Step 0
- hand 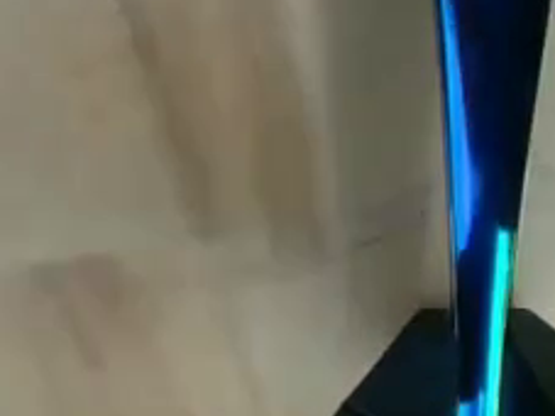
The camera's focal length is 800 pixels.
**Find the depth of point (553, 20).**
The scene depth at point (553, 20) is 0.090 meters.

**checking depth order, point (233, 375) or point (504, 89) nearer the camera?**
Between point (233, 375) and point (504, 89), the one more in the foreground is point (504, 89).

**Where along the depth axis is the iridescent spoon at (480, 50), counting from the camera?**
From the lens, the iridescent spoon at (480, 50) is about 0.087 meters away.

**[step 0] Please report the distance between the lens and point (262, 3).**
The distance between the lens and point (262, 3) is 0.089 meters.

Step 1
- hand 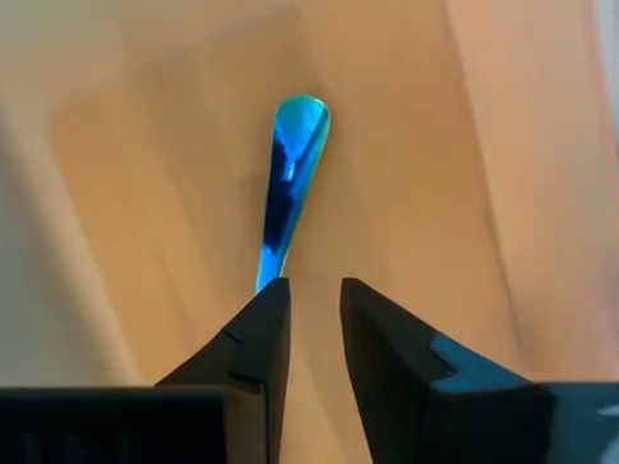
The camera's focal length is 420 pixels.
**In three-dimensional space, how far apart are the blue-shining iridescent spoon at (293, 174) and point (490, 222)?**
The segment joining the blue-shining iridescent spoon at (293, 174) and point (490, 222) has a length of 0.071 meters.

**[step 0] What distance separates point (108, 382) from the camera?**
Point (108, 382) is at a depth of 0.113 meters.

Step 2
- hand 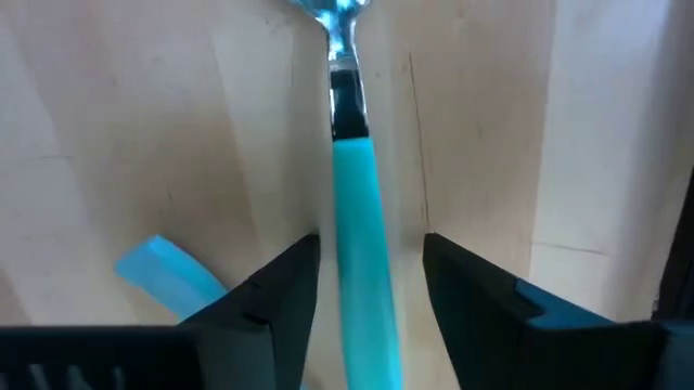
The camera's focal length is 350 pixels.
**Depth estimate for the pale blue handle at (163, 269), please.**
Relative to the camera, the pale blue handle at (163, 269) sits at a depth of 0.092 meters.

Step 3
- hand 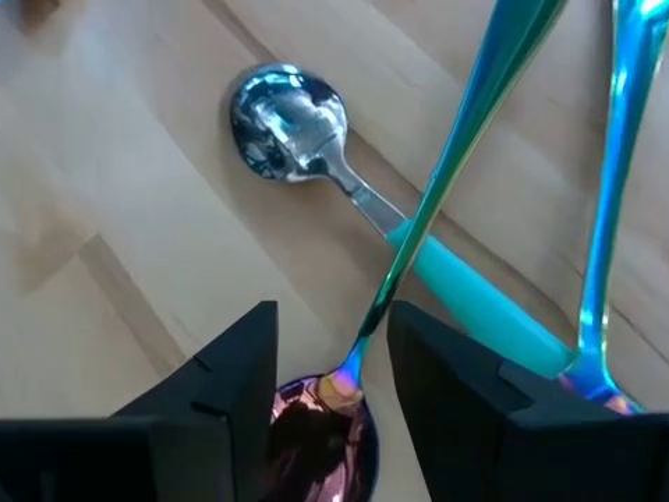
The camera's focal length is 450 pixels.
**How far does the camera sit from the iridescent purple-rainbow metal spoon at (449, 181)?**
Measured from the camera, the iridescent purple-rainbow metal spoon at (449, 181) is 0.152 meters away.

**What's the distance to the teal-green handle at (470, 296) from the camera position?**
The depth of the teal-green handle at (470, 296) is 0.141 meters.

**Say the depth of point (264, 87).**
The image puts point (264, 87) at a depth of 0.163 meters.

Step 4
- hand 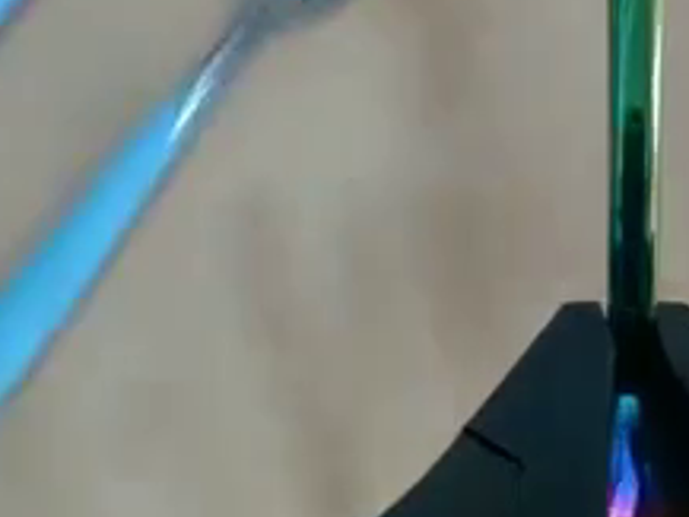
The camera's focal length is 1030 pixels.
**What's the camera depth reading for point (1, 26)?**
The range from the camera to point (1, 26) is 0.250 meters.

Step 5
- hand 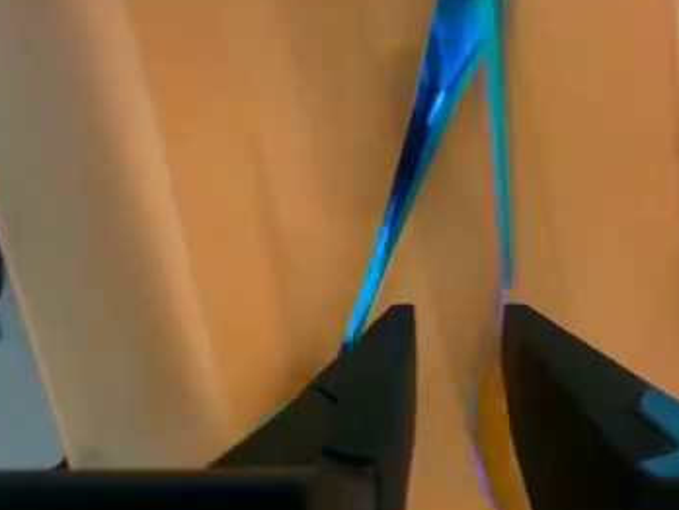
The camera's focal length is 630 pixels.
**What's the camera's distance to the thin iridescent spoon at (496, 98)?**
The distance between the lens and the thin iridescent spoon at (496, 98) is 0.184 meters.

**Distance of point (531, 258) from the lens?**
From the lens, point (531, 258) is about 0.194 meters away.

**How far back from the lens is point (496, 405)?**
The scene depth at point (496, 405) is 0.210 meters.

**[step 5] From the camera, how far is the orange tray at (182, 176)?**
From the lens, the orange tray at (182, 176) is about 0.217 meters away.

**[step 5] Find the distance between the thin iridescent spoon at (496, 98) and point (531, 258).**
Point (531, 258) lies at a distance from the thin iridescent spoon at (496, 98) of about 0.051 meters.

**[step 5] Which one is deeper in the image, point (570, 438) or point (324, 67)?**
Comparing point (570, 438) and point (324, 67), the more distant object is point (324, 67).

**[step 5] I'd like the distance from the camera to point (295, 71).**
The estimated depth of point (295, 71) from the camera is 0.199 meters.

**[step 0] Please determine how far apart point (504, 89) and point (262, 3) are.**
Measured in 3D, the distance from point (504, 89) to point (262, 3) is 0.028 meters.

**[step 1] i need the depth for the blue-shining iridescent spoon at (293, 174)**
The distance between the lens and the blue-shining iridescent spoon at (293, 174) is 0.145 meters.

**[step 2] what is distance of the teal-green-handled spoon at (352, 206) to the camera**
The z-distance from the camera to the teal-green-handled spoon at (352, 206) is 0.087 meters.

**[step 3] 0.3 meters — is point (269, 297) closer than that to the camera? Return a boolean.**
True

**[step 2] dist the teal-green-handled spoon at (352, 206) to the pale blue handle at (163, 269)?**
A string stretched from the teal-green-handled spoon at (352, 206) to the pale blue handle at (163, 269) would measure 0.052 meters.

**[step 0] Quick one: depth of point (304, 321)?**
The scene depth at point (304, 321) is 0.109 meters.

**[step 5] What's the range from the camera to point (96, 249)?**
Point (96, 249) sits 0.198 meters from the camera.

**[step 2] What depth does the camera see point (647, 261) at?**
The range from the camera to point (647, 261) is 0.113 meters.

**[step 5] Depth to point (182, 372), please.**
Seen from the camera, point (182, 372) lies at a depth of 0.229 meters.

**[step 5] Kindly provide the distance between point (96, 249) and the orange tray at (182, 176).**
The vector from point (96, 249) to the orange tray at (182, 176) has a length of 0.037 meters.

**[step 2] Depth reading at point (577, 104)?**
Point (577, 104) appears at a camera distance of 0.090 meters.

